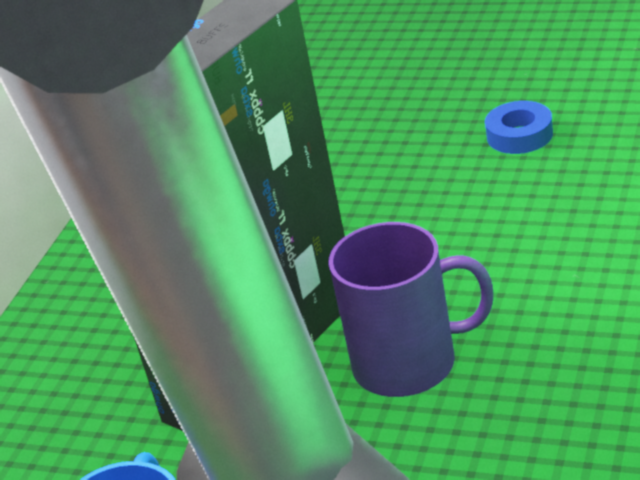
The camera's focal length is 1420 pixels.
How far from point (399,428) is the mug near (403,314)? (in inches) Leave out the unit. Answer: 3.5
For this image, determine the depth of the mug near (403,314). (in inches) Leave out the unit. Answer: 41.0
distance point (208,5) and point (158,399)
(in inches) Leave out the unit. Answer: 46.3
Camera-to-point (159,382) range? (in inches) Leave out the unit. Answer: 27.8
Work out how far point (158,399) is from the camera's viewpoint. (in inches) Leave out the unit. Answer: 43.0
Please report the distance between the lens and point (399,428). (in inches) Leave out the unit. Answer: 41.8
